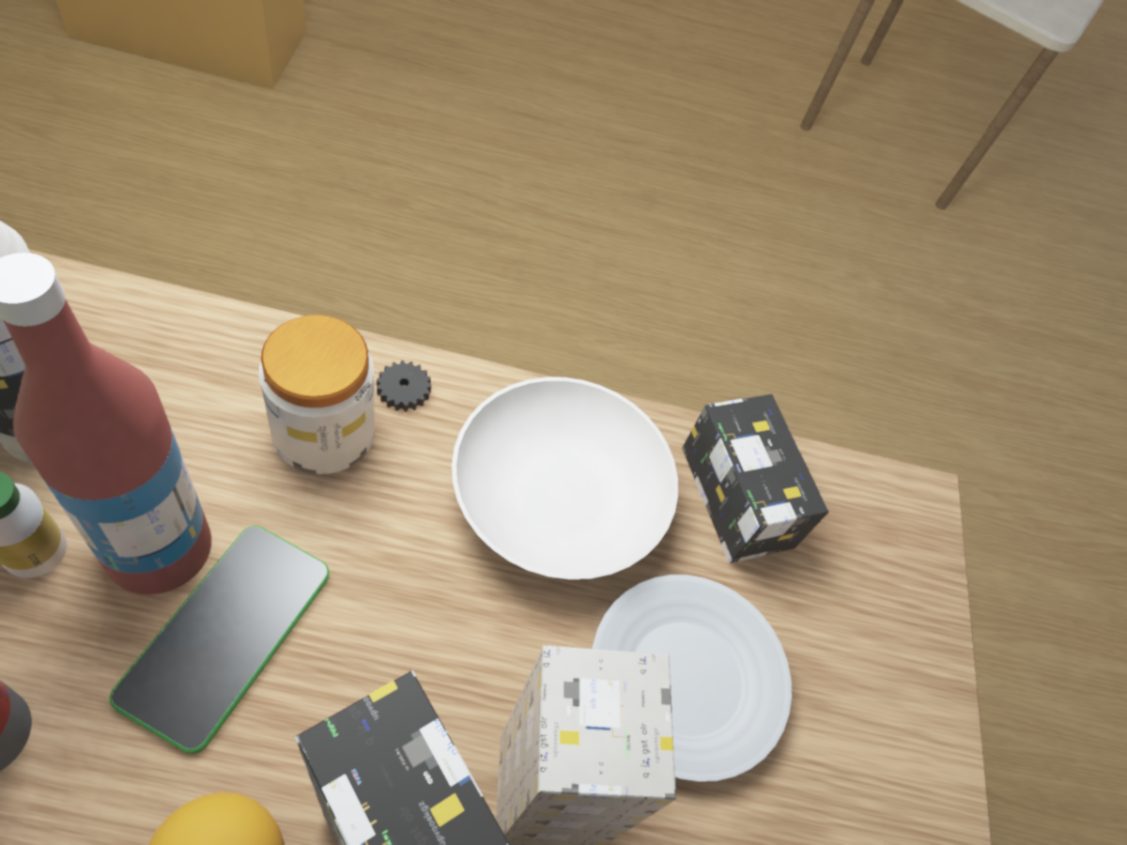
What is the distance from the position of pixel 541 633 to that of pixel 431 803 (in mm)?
287

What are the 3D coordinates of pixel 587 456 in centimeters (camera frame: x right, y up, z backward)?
(2.1, -2.9, -75.8)

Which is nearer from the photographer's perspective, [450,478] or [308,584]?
[308,584]

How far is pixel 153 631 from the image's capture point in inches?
24.64

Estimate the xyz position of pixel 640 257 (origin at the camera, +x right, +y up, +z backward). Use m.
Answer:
(0.162, 0.348, -1.868)

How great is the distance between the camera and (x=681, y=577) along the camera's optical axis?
0.697m

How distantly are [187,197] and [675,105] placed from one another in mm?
1147

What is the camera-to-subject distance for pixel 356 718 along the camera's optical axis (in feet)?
1.321

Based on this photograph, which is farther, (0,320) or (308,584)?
(308,584)

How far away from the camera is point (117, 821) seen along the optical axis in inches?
22.08

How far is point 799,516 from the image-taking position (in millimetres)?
683

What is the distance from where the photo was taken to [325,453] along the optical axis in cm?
68.0

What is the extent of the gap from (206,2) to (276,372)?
151.9 cm

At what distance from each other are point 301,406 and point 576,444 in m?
0.239

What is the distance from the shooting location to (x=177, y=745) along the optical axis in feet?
1.912

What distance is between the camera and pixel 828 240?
199.6 cm

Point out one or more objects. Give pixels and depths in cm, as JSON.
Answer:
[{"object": "plate", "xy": [707, 670], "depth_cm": 67.5}]

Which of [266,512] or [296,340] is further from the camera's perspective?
[266,512]
